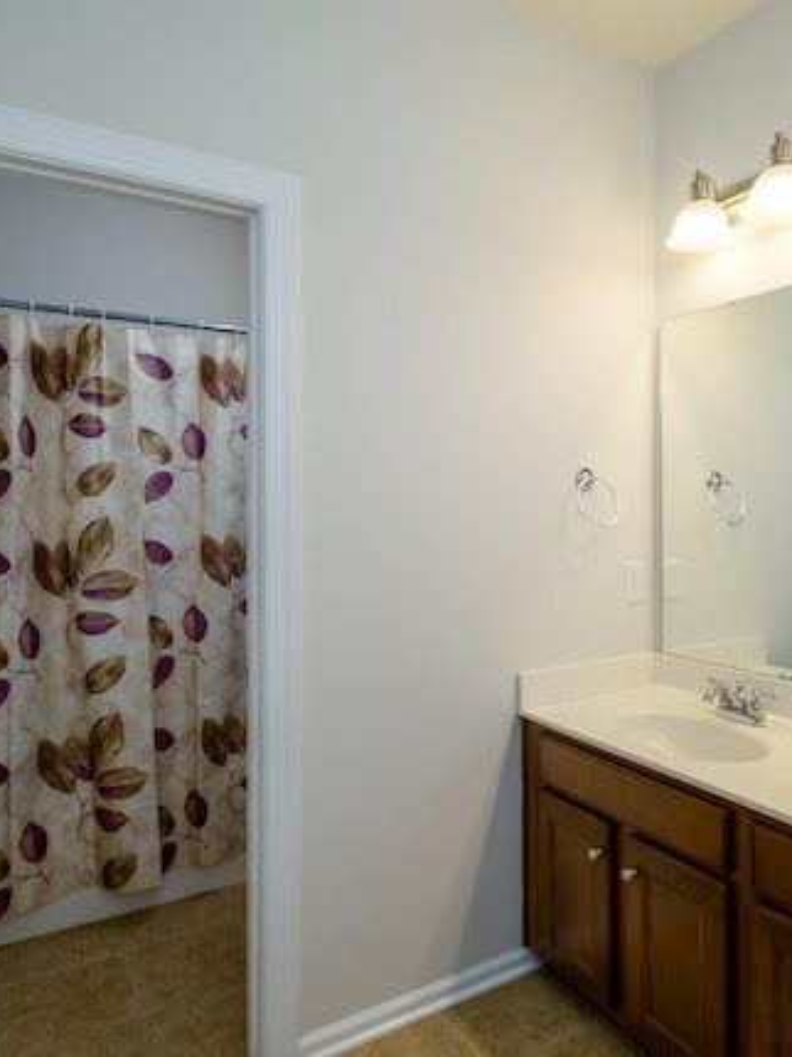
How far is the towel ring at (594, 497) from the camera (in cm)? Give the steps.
Edge pixels: (592, 467), (592, 527)
Actual size ≈ 18.1 cm
Apparent size = 527 - 467 = 60 px
Focal length ≈ 710 px
Depth = focal length * actual size / apparent size = 710 * 18.1 / 60 = 214.2 cm
